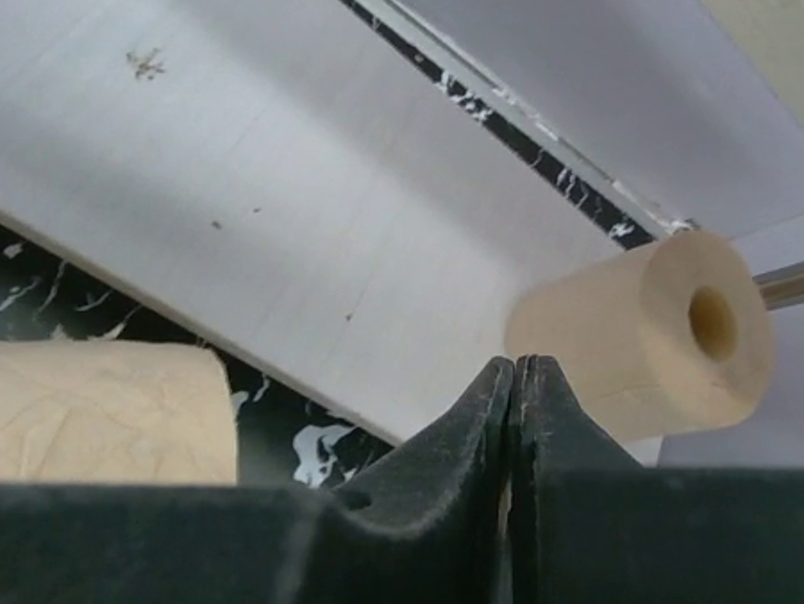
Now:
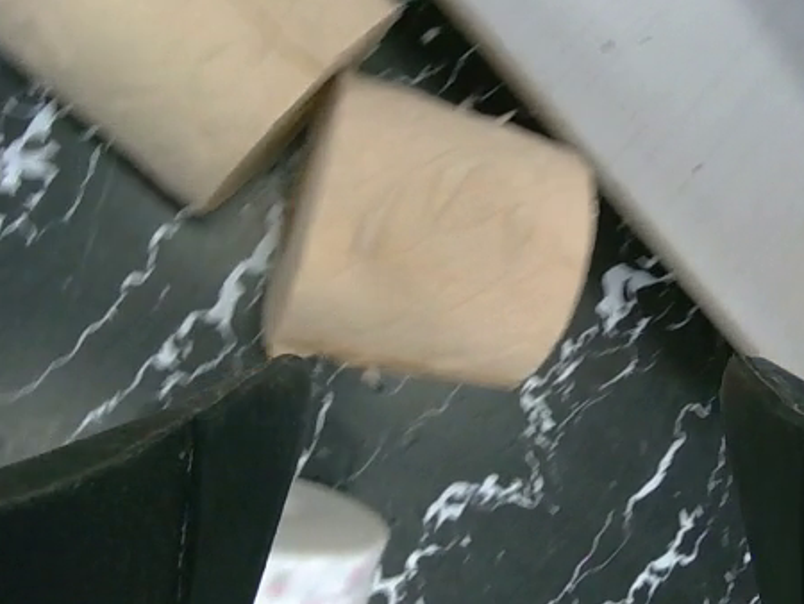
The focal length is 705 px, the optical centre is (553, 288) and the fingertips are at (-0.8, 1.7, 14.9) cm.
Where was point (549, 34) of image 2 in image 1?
[142, 232]
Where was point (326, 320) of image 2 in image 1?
out of view
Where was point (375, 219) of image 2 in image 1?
out of view
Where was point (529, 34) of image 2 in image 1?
[117, 238]
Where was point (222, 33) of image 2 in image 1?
out of view
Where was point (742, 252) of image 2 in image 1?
[416, 382]
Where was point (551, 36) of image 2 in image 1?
[144, 233]
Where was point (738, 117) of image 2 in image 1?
[379, 255]
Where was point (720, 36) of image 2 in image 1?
[340, 185]
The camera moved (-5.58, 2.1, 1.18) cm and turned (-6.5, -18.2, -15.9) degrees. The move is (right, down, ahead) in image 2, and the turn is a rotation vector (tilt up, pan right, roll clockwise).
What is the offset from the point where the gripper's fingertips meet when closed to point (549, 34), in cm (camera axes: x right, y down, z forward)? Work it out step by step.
Match in image 1: (142, 232)
Lens distortion: small
Without the rotation = (142, 232) rotated by (6.5, 18.2, 15.9) degrees = (432, 90)
Shift in x = 432 - 549 = -117 px
Pixels from centre = 432 - 553 = -121 px
Depth = (focal length * move right - pixels from centre * move ahead) / shift = (705 * (-5.58) - (-121) * 1.18) / (-117) = (-3933.9 - (-142.78)) / (-117) = -3791.12 / (-117) = 32.4 cm
Right of the camera = (x - centre x) * depth / focal length = (549 - 553) * 32.4 / 705 = -0.2 cm
Down from the camera = (y - centre y) * depth / focal length = (34 - 288) * 32.4 / 705 = -11.7 cm
From the fingertips = (right, down, depth) - fingertips = (-0.2, -11.7, 32.4) - (-0.8, 1.7, 14.9) = (0.6, -13.4, 17.5) cm
If I closed now, would that point be between the fingertips? no
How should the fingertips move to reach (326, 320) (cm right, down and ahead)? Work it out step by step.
Match in image 1: out of view, so can't triangulate
Depth ≈ 25.3 cm
Right of the camera = (x - centre x) * depth / focal length = (326 - 553) * 25.3 / 705 = -8.1 cm
Down from the camera = (y - centre y) * depth / focal length = (320 - 288) * 25.3 / 705 = 1.1 cm
From the fingertips = (right, down, depth) - fingertips = (-8.1, 1.1, 25.3) - (-0.8, 1.7, 14.9) = (-7.3, -0.6, 10.4) cm
If I closed now, would that point be between the fingertips? no
